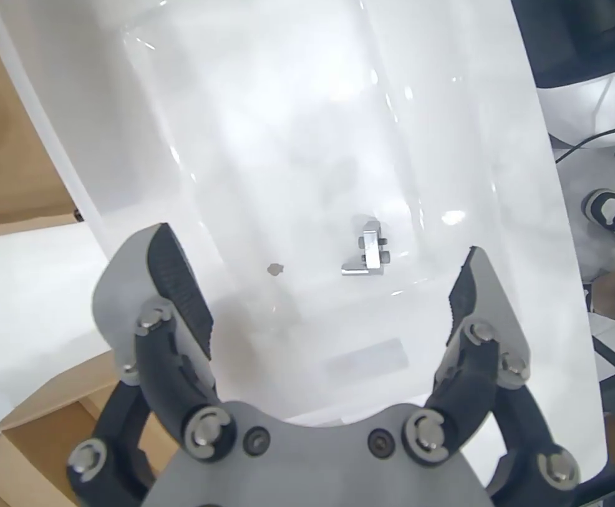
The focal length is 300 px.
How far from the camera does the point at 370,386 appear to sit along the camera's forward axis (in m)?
0.294

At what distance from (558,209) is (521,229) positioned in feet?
0.102

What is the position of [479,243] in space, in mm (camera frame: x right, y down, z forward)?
(143, -8, 246)

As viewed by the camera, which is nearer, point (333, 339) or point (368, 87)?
point (368, 87)

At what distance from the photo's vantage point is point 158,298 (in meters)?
0.092

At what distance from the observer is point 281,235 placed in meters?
0.245

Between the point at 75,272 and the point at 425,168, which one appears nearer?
the point at 425,168

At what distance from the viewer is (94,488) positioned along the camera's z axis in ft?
0.209

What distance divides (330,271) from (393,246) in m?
0.057

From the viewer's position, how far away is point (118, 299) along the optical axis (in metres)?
0.090

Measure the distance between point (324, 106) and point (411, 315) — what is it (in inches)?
7.46

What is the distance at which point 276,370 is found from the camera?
11.36 inches

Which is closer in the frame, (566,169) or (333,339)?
(333,339)

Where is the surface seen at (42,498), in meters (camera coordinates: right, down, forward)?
(-0.271, 0.251, 0.285)

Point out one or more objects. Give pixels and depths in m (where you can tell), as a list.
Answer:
- clear plastic tray (33,60)
- small metal bracket (370,254): 0.233 m

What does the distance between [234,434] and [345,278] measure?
20.1 centimetres

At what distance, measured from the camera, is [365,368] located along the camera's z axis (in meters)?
0.287

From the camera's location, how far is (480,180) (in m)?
0.228
